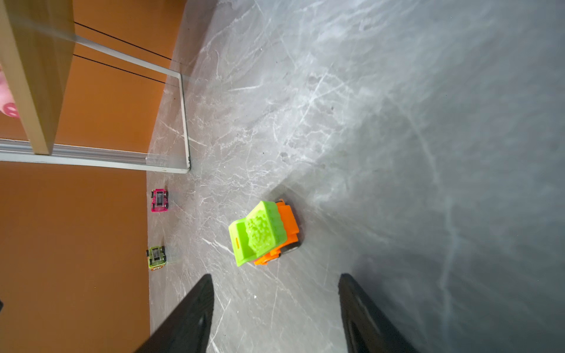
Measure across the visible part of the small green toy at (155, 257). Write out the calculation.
Real span ≈ 4.4 cm
Endpoints: (154, 247), (158, 269)
Span in pixels = √((158 − 154)² + (269 − 247)²) = 22 px
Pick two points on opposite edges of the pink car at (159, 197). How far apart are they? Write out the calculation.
Real span ≈ 4.5 cm
Endpoints: (159, 189), (159, 211)
Span in pixels = 211 − 189 = 22 px
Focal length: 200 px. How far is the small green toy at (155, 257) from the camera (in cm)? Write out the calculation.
Depth = focal length × real span ÷ span in pixels = 200 × 4.4 ÷ 22 = 40.0 cm
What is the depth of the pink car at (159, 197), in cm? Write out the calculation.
Depth = focal length × real span ÷ span in pixels = 200 × 4.5 ÷ 22 = 40.9 cm
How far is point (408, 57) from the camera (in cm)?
8.6
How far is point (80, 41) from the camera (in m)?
0.305
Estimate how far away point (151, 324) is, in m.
0.494
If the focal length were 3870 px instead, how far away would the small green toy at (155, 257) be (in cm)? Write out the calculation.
Depth = focal length × real span ÷ span in pixels = 3870 × 4.4 ÷ 22 = 774.0 cm
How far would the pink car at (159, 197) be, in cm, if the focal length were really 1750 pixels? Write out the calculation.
Depth = focal length × real span ÷ span in pixels = 1750 × 4.5 ÷ 22 = 358.0 cm
